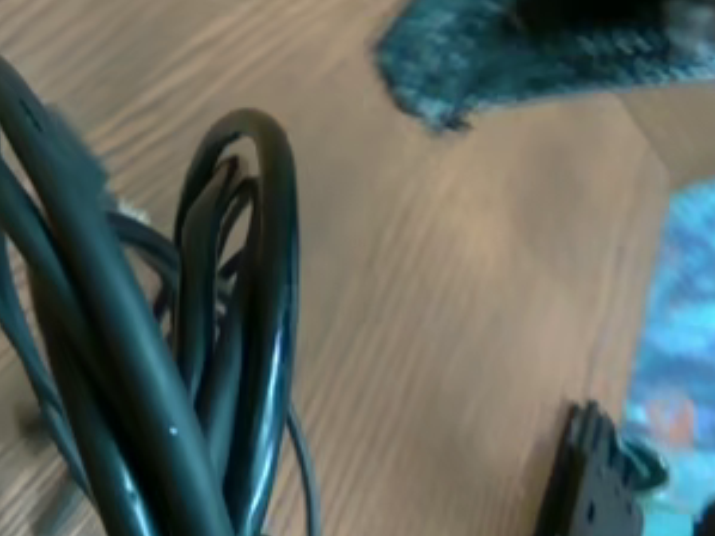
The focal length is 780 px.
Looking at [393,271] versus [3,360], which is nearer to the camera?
[3,360]

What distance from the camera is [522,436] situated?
1.786 feet

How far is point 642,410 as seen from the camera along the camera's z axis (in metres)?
1.16

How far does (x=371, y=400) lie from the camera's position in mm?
449

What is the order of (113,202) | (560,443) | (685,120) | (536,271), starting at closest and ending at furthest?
(113,202), (560,443), (536,271), (685,120)

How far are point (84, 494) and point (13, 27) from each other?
0.22 meters

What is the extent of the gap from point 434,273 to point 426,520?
162 mm

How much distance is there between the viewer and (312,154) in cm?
48.2

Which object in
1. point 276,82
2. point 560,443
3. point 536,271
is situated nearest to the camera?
point 276,82

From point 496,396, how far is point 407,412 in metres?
0.09

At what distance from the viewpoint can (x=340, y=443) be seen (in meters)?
0.42

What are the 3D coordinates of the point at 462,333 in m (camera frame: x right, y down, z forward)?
(0.067, 0.044, 0.535)

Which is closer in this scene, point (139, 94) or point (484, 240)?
point (139, 94)

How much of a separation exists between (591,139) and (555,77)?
665 millimetres

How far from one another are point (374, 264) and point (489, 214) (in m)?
0.15

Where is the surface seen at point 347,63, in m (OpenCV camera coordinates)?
(-0.009, -0.139, 0.541)

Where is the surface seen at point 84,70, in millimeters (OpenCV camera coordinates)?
(-136, -99, 375)

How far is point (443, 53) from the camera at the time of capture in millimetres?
144

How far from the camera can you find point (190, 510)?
7.2cm

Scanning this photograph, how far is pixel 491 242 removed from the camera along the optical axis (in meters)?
0.60

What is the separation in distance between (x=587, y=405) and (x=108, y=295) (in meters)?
0.56

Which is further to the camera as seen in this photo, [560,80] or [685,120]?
[685,120]

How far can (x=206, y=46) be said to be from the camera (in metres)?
0.45
